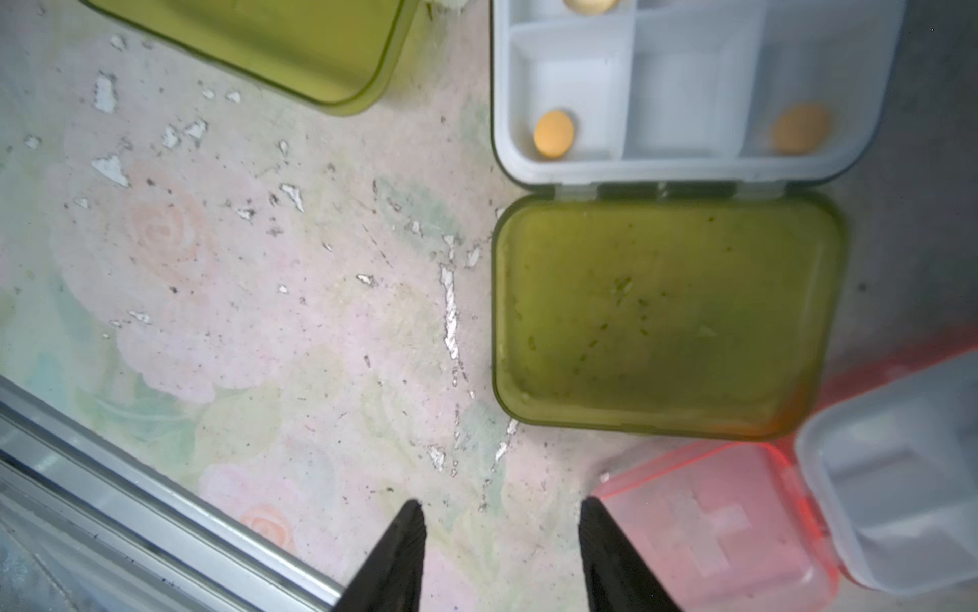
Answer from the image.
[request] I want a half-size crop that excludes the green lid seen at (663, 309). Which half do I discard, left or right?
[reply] right
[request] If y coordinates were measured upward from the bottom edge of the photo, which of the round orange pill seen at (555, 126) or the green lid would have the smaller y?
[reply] the green lid
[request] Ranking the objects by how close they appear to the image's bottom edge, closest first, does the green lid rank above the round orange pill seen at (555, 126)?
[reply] yes
